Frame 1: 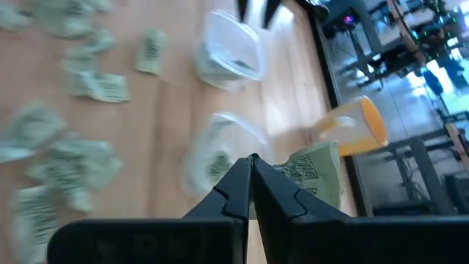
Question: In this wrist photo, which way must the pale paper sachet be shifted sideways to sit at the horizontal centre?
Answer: right

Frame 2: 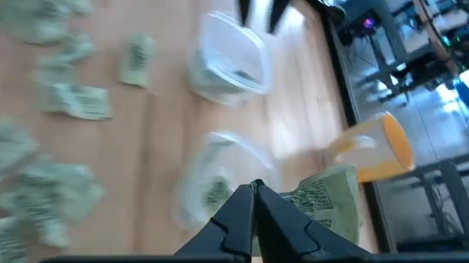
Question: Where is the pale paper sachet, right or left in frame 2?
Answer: left

